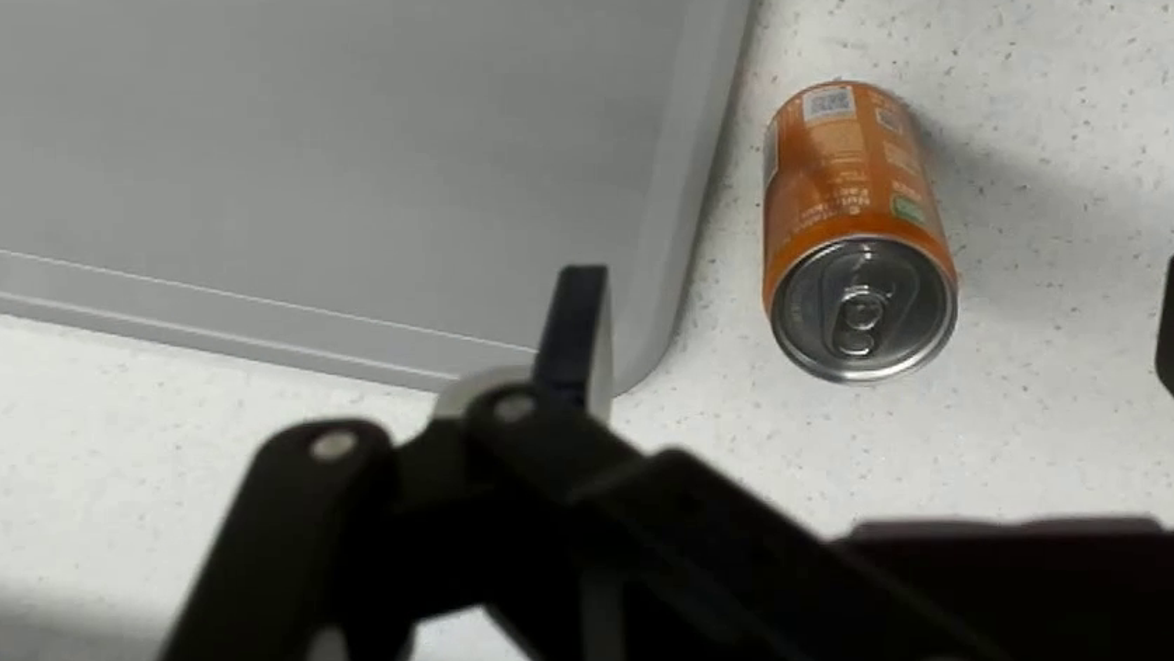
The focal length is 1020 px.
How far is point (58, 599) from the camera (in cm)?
54.0
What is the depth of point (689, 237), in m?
0.390
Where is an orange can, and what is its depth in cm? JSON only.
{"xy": [861, 278], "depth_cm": 29.2}
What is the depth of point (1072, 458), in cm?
45.6
